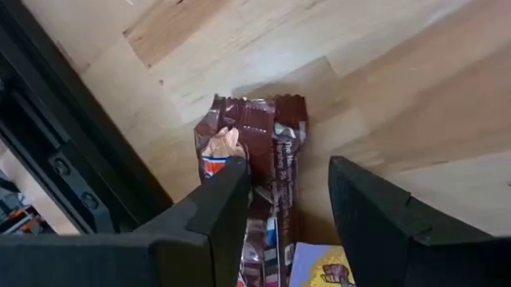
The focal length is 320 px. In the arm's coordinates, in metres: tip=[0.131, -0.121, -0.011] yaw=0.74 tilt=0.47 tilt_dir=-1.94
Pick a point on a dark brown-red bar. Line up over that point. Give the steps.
Dark brown-red bar: pixel (263, 144)
Going straight down, the gripper lands at: (290, 168)
Error right in the image ≈ -0.008 m
Error up in the image ≈ 0.012 m
Image right, in the arm's axes = (cos(yaw), sin(yaw)) = (cos(0.74), sin(0.74)) = (0.738, 0.674)
Image up, in the arm's axes = (-sin(yaw), cos(yaw)) = (-0.674, 0.738)
Move = error right * image right + error up * image up = -0.008 * (0.738, 0.674) + 0.012 * (-0.674, 0.738) = (-0.014, 0.003) m
Goal = tip + move = (0.131, -0.121) + (-0.014, 0.003) = (0.117, -0.118) m
Length of the move = sqrt((-0.014)^2 + 0.003^2) = 0.014 m
Lined up already (within 0.02 m)? 0.014 < 0.02, so yes
